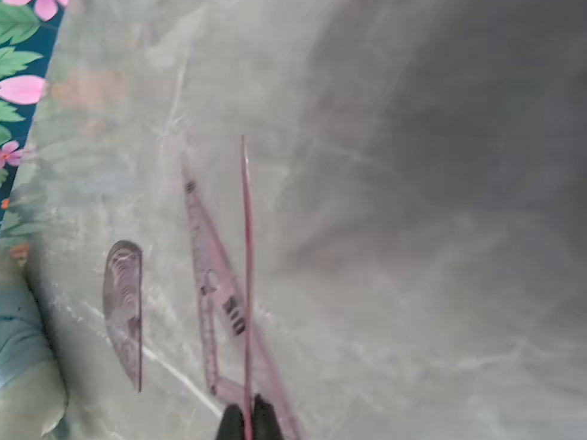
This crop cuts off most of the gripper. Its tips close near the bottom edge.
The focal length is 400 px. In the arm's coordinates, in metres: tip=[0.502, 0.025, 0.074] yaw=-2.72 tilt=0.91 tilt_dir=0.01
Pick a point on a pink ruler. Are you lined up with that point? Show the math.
Pink ruler: at (222, 302)
Spot straight below the gripper: (378, 344)
Error right in the picture ≈ -0.082 m
Error up in the picture ≈ -0.012 m, ignoring height (the point only appears above the landing spot because of the viewpoint)
Picture right, in the arm's axes = (cos(yaw), sin(yaw)) = (cos(-2.72), sin(-2.72)) = (-0.912, -0.409)
Picture up, in the arm's axes = (-sin(yaw), cos(yaw)) = (0.409, -0.912)
Move = error right · picture right + error up · picture up = -0.082 · (-0.912, -0.409) + (-0.012) · (0.409, -0.912) = (0.070, 0.044) m
Target = tip + move = (0.502, 0.025) + (0.070, 0.044) = (0.572, 0.069) m
Length of the move = √(0.070² + 0.044²) = 0.083 m
Lined up (within 0.02 m)? 0.083 ≥ 0.02, so no
